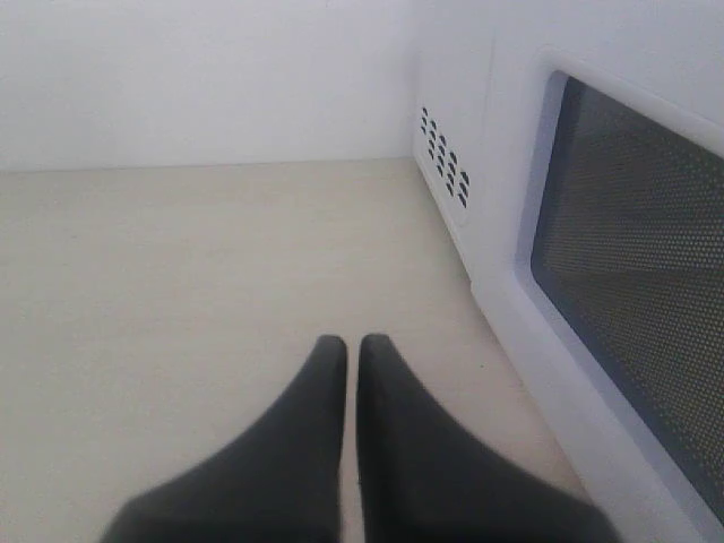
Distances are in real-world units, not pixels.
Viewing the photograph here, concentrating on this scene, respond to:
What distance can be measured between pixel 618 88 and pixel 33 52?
0.574m

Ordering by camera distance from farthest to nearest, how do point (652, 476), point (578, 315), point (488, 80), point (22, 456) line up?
point (488, 80) > point (22, 456) > point (578, 315) > point (652, 476)

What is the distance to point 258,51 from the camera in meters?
0.597

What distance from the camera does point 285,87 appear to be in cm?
62.3

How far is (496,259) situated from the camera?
392mm

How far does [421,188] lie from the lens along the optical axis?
62.1 cm

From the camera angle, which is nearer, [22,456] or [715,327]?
[715,327]

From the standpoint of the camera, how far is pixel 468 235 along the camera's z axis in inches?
17.78

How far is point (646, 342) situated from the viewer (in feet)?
0.781

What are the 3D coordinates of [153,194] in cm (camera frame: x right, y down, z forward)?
(-22.7, -5.8, 61.5)

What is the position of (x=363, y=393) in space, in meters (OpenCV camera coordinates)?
(0.001, 0.027, 0.101)

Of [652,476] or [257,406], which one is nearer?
[652,476]

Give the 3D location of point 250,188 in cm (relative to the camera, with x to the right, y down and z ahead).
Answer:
(-12.3, -6.5, 62.6)

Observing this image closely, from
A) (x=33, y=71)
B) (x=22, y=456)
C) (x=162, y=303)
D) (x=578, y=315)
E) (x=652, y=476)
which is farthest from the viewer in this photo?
(x=33, y=71)

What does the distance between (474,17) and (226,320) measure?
0.972 feet

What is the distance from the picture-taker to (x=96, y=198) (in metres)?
0.606

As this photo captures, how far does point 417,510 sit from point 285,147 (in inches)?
24.94

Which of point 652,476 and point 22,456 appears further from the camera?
point 22,456

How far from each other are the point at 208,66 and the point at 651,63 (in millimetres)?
493

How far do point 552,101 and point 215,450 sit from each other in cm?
27.7

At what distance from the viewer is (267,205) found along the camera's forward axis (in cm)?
59.2

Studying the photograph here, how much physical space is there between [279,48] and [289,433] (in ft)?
1.901

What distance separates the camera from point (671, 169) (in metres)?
0.214
